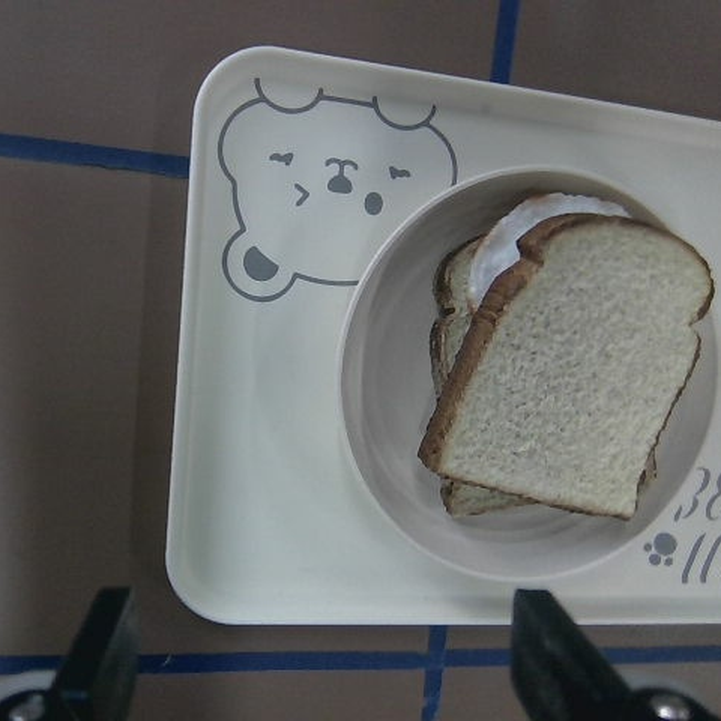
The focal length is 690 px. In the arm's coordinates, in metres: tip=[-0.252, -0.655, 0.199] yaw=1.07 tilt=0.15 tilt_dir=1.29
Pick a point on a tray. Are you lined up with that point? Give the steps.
Tray: at (319, 150)
Spot straight below the gripper: (235, 449)
Offset right in the image ≈ 0.043 m
Offset up in the image ≈ 0.148 m
Image right, in the arm's axes = (cos(yaw), sin(yaw)) = (cos(1.07), sin(1.07)) = (0.480, 0.877)
Image up, in the arm's axes = (-sin(yaw), cos(yaw)) = (-0.877, 0.480)
Move = offset right · image right + offset up · image up = 0.043 · (0.480, 0.877) + 0.148 · (-0.877, 0.480) = (-0.109, 0.109) m
Goal = tip + move = (-0.252, -0.655) + (-0.109, 0.109) = (-0.361, -0.546) m
Distance to move = √((-0.109)² + 0.109²) = 0.154 m
Lined up (within 0.02 m)? 0.154 ≥ 0.02, so no
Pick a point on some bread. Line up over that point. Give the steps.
Bread: at (577, 356)
Spot straight below the gripper: (235, 449)
Offset right in the image ≈ 0.141 m
Offset up in the image ≈ 0.048 m
Image right, in the arm's axes = (cos(yaw), sin(yaw)) = (cos(1.07), sin(1.07)) = (0.480, 0.877)
Image up, in the arm's axes = (-sin(yaw), cos(yaw)) = (-0.877, 0.480)
Move = offset right · image right + offset up · image up = 0.141 · (0.480, 0.877) + 0.048 · (-0.877, 0.480) = (0.026, 0.147) m
Goal = tip + move = (-0.252, -0.655) + (0.026, 0.147) = (-0.226, -0.508) m
Distance to move = √(0.026² + 0.147²) = 0.149 m
Already lined up (within 0.02 m)? 0.149 ≥ 0.02, so no
